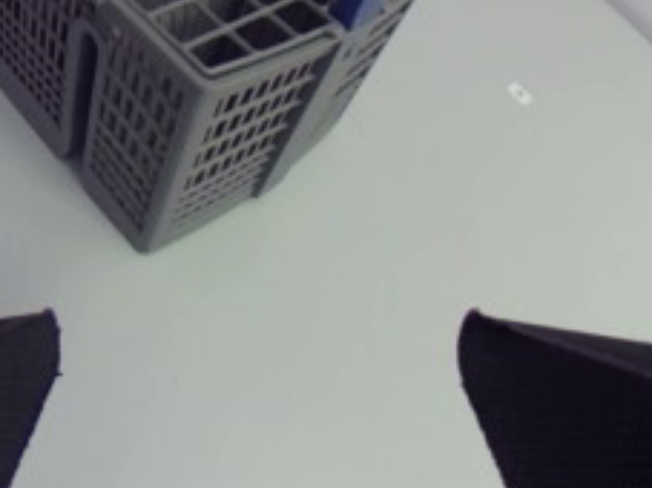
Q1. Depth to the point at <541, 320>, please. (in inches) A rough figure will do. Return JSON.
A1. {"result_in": 14}

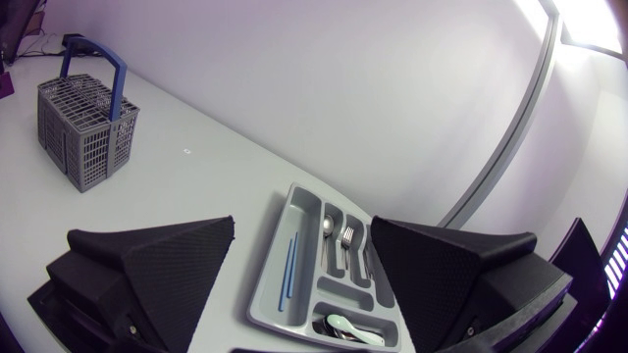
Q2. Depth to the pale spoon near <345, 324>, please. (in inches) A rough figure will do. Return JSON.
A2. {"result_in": 11}

